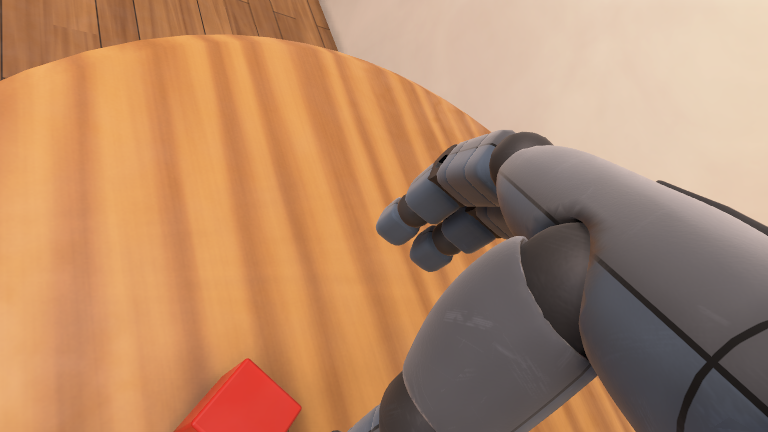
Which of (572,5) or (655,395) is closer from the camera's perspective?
(655,395)

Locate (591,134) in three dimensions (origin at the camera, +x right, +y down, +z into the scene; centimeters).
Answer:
(44.9, -17.6, 93.5)

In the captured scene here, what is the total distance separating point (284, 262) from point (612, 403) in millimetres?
406

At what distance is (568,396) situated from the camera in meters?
0.07

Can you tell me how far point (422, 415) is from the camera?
7.8cm

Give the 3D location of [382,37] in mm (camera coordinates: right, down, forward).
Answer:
(-5, -599, 1449)

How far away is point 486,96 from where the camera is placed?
1.14 m

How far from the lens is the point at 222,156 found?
34.0cm

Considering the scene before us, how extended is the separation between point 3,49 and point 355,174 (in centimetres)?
95.6

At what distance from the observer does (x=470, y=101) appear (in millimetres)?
1177

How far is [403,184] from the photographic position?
0.46 m

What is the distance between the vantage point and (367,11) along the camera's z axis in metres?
1.51

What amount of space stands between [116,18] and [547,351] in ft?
4.50

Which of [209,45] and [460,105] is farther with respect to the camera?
[460,105]

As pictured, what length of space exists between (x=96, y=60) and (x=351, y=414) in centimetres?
31.6

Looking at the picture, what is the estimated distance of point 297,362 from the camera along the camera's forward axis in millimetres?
293

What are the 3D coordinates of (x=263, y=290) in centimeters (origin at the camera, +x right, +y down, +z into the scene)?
(-8.5, 5.2, 30.4)

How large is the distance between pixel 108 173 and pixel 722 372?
322 mm

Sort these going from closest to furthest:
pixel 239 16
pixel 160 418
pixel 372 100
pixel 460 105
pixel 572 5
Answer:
pixel 160 418 < pixel 372 100 < pixel 572 5 < pixel 460 105 < pixel 239 16

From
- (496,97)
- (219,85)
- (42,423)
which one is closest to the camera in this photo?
(42,423)

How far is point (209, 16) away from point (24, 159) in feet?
4.10

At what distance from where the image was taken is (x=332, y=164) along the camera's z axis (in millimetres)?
409

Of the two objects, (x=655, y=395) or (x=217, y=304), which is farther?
(x=217, y=304)
